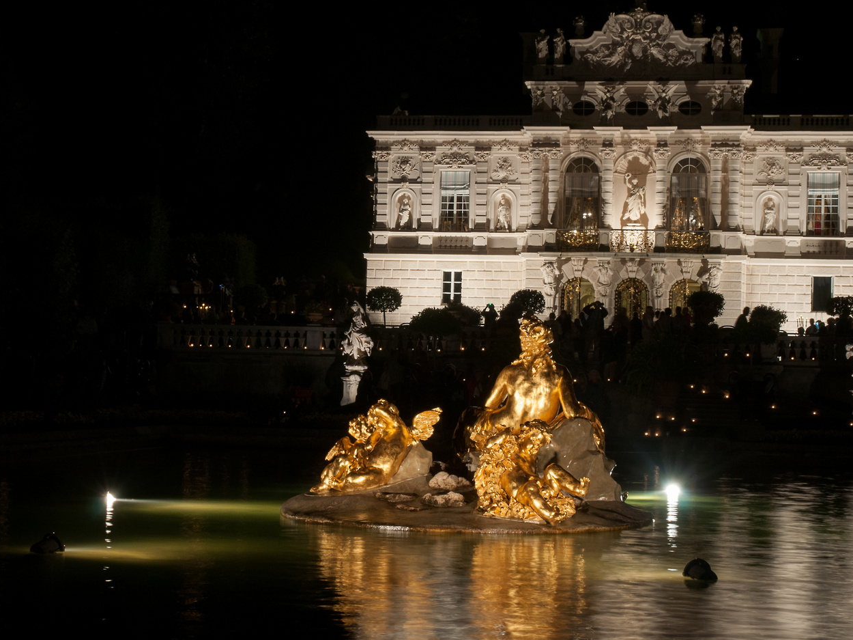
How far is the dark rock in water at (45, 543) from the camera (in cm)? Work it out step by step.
Endpoints: (29, 549), (62, 543)
Actual size ≈ 28.8 cm
Size in the image = √((62 - 29)² + (549 - 543)²) = 34 px
Focal length ≈ 1350 px
Depth = focal length · actual size / size in the image = 1350 · 28.8 / 34 = 1143.5 cm
